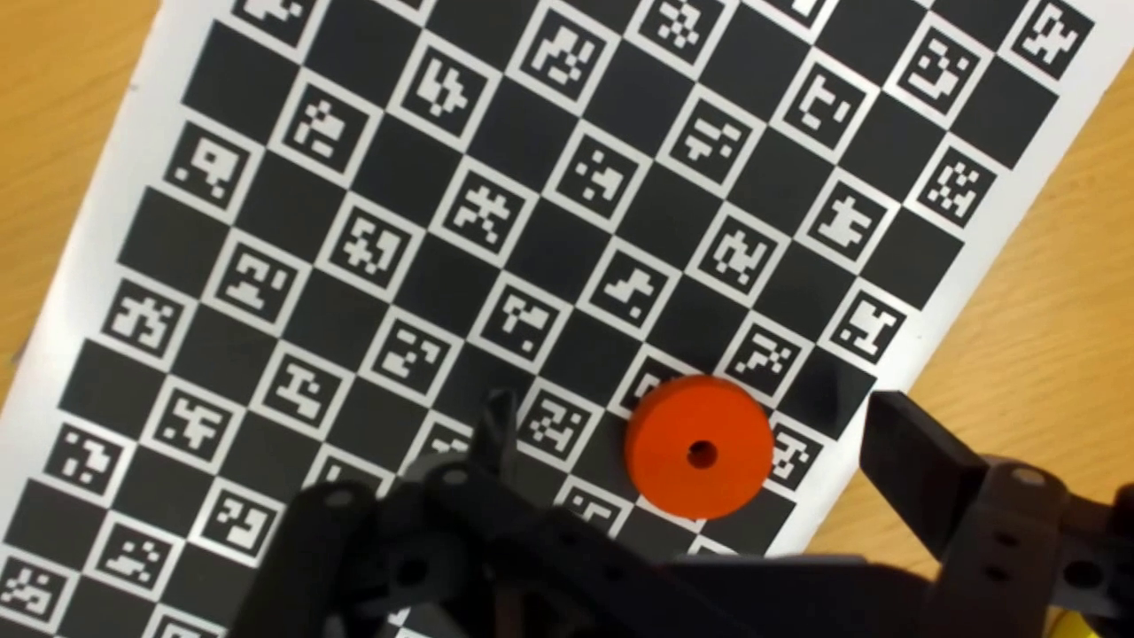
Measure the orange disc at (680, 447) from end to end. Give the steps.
Physical size ≈ 3.6 cm
Edges: (625, 447), (772, 447)
Size in pixels = 772 − 625 = 147 px
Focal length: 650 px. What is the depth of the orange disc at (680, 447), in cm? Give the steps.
Depth = focal length × physical size / size in pixels = 650 × 3.6 / 147 = 15.9 cm
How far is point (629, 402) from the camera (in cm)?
16.8
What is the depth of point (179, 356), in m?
0.157
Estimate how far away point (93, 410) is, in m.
0.159
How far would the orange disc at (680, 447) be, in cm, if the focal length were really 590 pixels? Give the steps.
Depth = focal length × physical size / size in pixels = 590 × 3.6 / 147 = 14.4 cm
